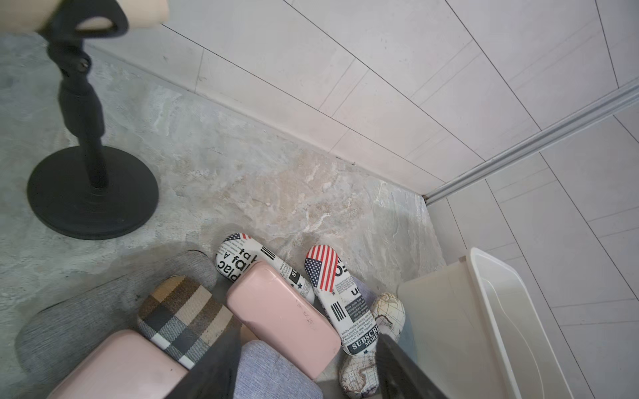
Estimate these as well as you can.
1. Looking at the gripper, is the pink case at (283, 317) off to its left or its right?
Left
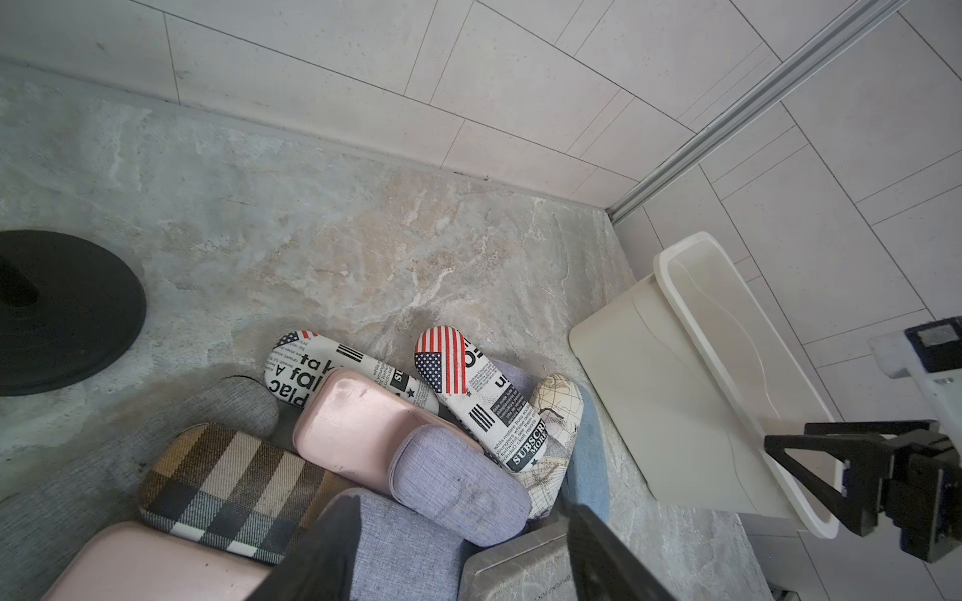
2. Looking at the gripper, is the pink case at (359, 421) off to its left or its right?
Left
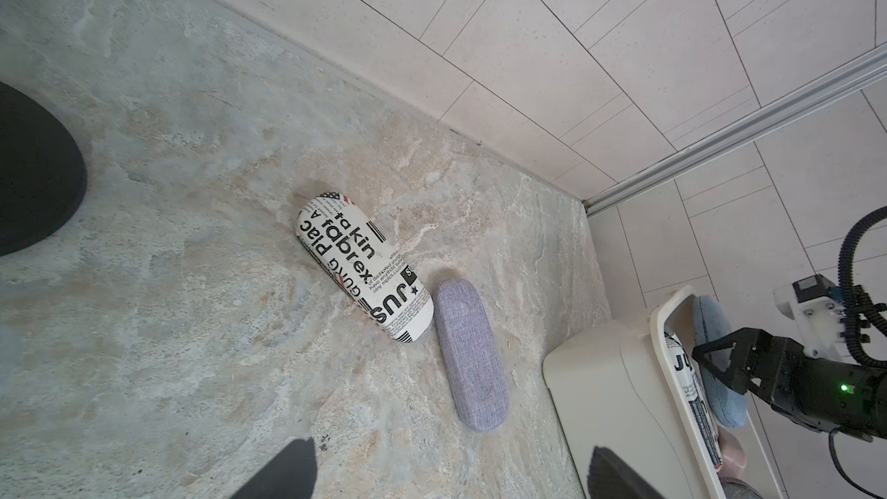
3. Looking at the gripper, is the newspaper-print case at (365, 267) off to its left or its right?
Left
